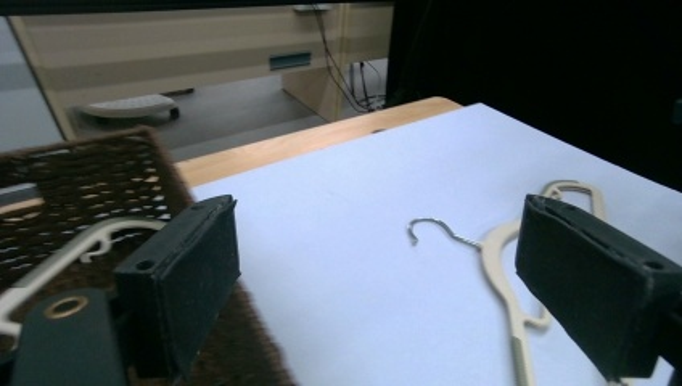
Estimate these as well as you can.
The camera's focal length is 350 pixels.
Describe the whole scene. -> Two black gripper fingers reach in over a white surface on a wooden table, where a pale hanger with a metal hook lies on the right. A dark brown woven basket on the left has another pale hanger in it. Behind the table there are pale panels, a grey floor and some cables.
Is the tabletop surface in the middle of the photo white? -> Yes, it's white.
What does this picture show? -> It shows a gripper's view of a table with pale clothes hangers and a brown woven basket.
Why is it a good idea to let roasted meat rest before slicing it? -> Resting helps the meat hold on to more of its juices when it is cut.
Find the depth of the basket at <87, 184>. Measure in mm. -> 298 mm
